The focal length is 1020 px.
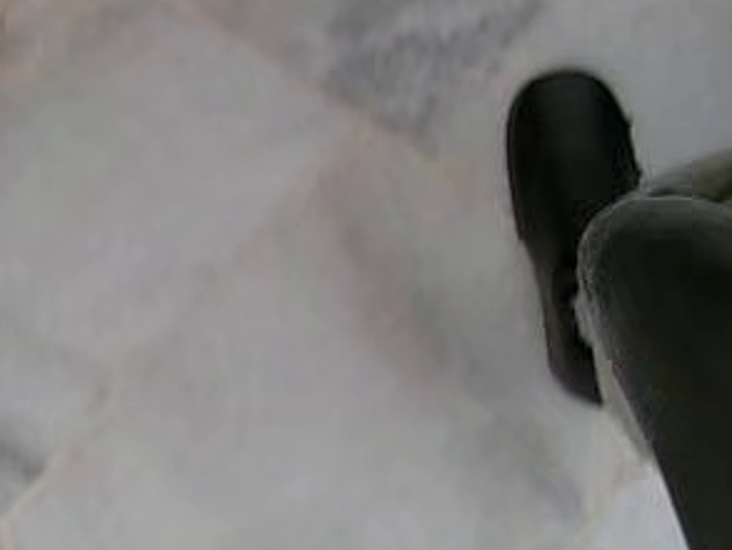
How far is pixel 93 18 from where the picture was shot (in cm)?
60.0

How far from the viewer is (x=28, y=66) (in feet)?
1.982

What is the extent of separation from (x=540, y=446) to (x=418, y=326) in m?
0.100

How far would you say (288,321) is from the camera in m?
0.620

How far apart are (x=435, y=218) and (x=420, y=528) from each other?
187 millimetres

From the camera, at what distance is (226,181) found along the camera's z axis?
0.611 metres

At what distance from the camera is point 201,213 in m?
0.613

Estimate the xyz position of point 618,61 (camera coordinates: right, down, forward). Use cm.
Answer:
(14.3, -12.3, 59.8)

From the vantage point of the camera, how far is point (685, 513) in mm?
92

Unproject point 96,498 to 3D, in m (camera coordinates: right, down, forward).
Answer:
(-0.171, 0.142, 0.634)

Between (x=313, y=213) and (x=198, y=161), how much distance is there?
0.253ft

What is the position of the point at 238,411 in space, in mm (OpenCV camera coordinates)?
(-80, 84, 627)

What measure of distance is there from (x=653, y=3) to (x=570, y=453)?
0.869 ft

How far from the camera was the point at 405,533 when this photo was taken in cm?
63.3

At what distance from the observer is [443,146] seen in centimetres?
60.6

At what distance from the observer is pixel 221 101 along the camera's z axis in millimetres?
605

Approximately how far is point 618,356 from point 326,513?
54.9cm

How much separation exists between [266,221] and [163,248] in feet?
0.217
